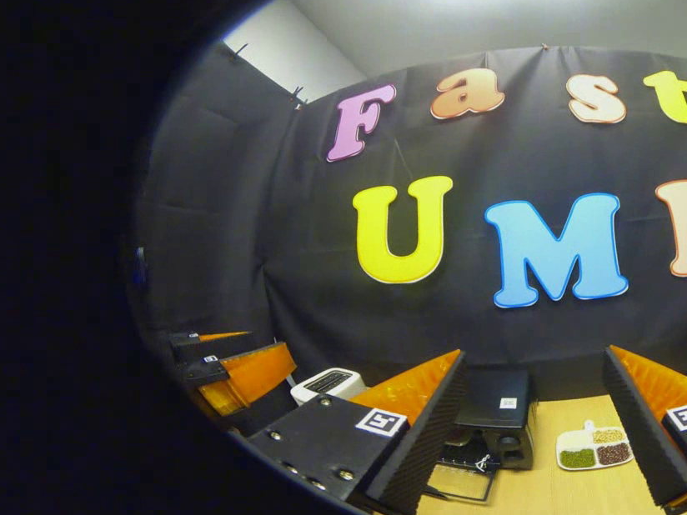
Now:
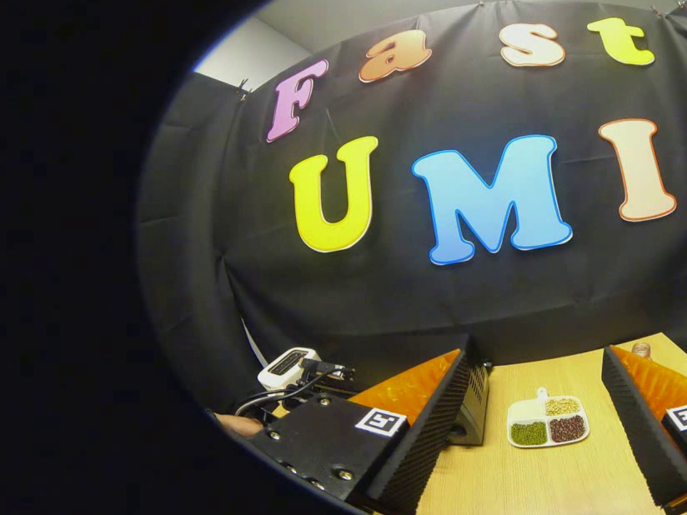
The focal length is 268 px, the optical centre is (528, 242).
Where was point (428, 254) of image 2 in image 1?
[492, 297]
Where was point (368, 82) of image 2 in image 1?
[441, 119]
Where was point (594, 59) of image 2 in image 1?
[651, 117]
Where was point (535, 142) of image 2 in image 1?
[601, 201]
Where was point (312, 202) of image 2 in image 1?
[377, 232]
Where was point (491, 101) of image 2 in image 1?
[562, 156]
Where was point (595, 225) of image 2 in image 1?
[648, 278]
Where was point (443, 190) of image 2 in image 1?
[514, 238]
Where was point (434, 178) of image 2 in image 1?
[506, 226]
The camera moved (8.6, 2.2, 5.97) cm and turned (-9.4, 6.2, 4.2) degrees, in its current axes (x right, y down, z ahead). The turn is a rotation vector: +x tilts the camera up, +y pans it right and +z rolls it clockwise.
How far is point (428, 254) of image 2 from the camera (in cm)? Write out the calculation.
Same point in image 1: (492, 297)
Lens distortion: too large to triangulate
Depth ≈ 60.4 cm
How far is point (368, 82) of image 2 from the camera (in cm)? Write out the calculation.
Same point in image 1: (441, 119)
Lens distortion: too large to triangulate
Depth ≈ 53.3 cm
